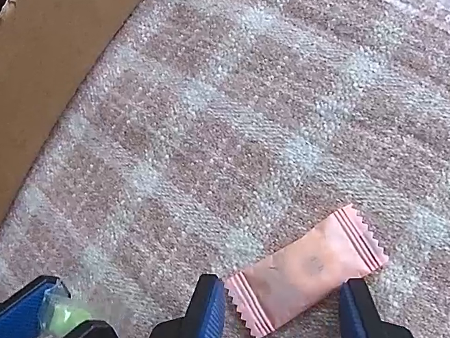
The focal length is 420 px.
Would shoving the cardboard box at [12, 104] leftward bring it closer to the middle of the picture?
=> no
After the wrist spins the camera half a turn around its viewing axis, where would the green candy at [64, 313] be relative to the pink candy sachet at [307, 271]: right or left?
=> right
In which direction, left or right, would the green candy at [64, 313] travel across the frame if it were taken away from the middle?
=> left
